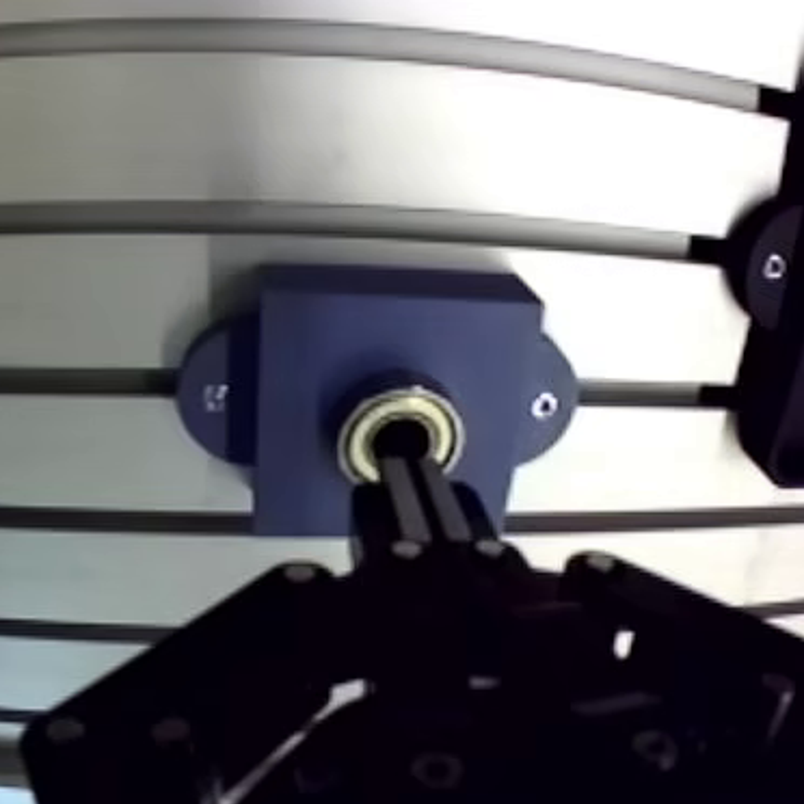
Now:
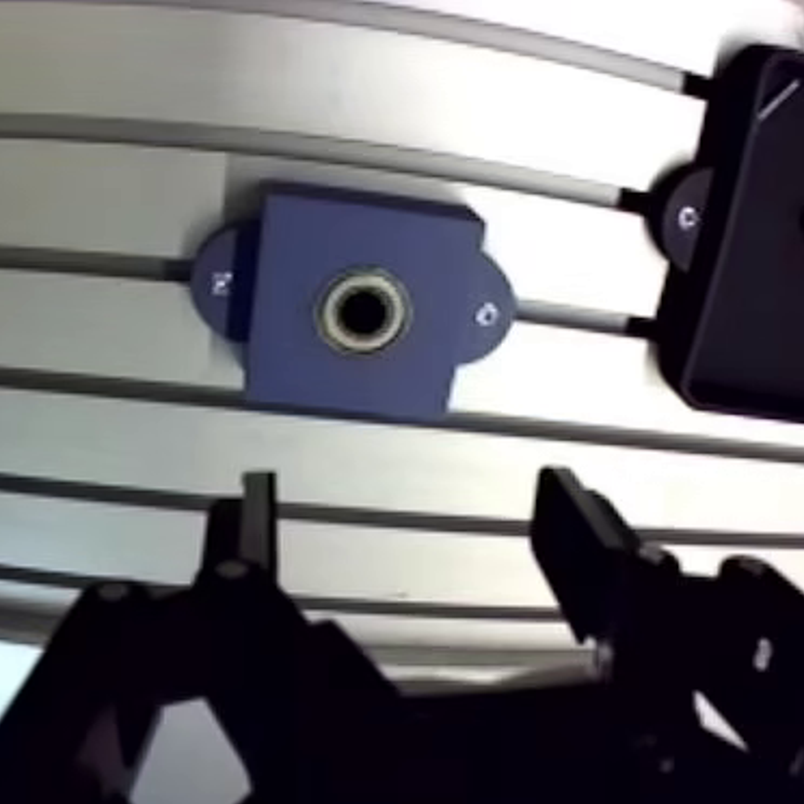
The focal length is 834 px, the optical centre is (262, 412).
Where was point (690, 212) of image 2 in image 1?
[776, 261]
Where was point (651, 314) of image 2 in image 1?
[730, 380]
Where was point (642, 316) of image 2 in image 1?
[719, 383]
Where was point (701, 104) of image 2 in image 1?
[782, 126]
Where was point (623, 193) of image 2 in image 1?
[694, 241]
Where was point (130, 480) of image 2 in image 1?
[130, 618]
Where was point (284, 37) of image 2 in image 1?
[270, 82]
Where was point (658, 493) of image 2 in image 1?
[736, 571]
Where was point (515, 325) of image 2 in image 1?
[578, 410]
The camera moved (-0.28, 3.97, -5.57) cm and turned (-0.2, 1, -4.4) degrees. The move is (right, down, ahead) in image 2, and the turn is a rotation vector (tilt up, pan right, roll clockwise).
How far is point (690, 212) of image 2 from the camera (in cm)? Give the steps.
Match in image 1: (776, 261)
Lens distortion: too large to triangulate
Depth by eye ≈ 27.6 cm
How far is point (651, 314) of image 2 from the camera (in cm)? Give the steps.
Match in image 1: (730, 380)
Lens distortion: too large to triangulate
Depth by eye ≈ 30.5 cm
